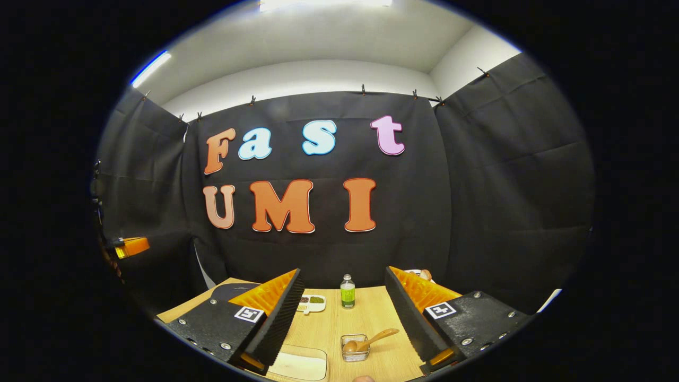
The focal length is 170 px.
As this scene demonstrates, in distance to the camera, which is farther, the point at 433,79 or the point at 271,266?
the point at 433,79

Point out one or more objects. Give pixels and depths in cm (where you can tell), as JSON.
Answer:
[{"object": "bottle", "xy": [347, 291], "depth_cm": 59.9}, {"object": "chopstick holder", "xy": [356, 357]}, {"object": "small white dish", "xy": [312, 302], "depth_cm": 64.8}, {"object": "pale flat container", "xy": [303, 363]}]

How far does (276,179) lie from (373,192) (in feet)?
1.745

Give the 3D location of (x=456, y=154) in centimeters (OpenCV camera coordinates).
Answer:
(70.1, -27.3, 83.7)

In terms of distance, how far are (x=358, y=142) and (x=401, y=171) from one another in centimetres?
30.0

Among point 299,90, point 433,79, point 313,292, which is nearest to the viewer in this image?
point 313,292

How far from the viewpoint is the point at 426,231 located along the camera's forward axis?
875mm

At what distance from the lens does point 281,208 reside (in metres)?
0.861

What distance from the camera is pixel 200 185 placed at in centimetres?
88.2

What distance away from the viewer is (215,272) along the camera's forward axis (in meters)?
0.898

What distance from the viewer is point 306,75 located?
44.54 inches

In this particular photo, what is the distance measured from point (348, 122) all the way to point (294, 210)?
2.099 ft

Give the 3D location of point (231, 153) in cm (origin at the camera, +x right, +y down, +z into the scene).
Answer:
(-70.7, -29.5, 87.8)

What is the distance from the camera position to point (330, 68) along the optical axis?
3.873 feet

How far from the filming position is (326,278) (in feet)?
2.834

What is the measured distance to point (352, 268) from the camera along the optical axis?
86.9cm

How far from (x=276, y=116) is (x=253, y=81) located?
2.181 feet

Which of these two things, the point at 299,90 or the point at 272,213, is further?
the point at 299,90
